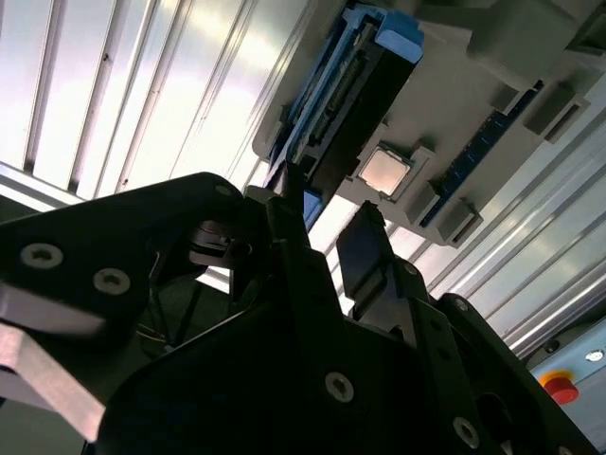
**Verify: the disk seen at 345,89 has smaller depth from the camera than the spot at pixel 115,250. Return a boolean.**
false

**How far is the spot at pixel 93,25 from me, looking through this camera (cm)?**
27.7 centimetres

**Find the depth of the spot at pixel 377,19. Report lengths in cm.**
14.7 centimetres

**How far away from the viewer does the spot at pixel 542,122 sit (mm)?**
279 millimetres

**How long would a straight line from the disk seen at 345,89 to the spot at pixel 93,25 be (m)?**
0.237 metres

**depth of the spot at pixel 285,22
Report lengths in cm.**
27.1 centimetres

